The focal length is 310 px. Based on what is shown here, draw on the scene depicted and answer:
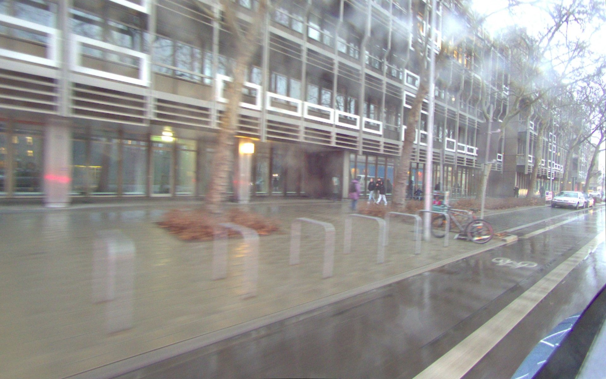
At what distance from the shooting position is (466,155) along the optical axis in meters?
31.1

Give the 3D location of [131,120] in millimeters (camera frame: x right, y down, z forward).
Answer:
(-5943, -2238, 11130)

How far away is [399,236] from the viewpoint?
9.11 m

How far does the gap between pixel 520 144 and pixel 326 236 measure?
40.8 m

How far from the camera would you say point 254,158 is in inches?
767

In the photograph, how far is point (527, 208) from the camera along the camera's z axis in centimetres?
2149

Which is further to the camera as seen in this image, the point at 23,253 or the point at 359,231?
the point at 359,231

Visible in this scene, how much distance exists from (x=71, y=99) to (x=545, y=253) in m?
14.8

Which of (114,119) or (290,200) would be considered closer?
(114,119)

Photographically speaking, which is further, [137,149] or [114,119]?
[137,149]

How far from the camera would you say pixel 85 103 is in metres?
10.9

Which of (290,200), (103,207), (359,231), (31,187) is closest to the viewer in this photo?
(359,231)

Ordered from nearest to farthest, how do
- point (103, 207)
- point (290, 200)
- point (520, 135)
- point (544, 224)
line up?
point (103, 207) → point (544, 224) → point (290, 200) → point (520, 135)

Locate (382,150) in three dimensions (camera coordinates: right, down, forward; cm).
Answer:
(569, -230, 2131)

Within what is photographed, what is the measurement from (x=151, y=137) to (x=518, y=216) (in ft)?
65.6

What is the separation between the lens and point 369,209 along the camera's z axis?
14185 millimetres

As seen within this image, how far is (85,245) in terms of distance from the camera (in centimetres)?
608

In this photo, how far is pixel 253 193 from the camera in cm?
1957

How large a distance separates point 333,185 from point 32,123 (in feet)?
47.8

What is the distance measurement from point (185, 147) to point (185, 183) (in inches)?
78.7

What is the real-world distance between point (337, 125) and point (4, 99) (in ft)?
50.2

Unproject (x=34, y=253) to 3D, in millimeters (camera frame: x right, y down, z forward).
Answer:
(-4587, 1126, 5441)

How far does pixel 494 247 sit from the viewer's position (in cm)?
851
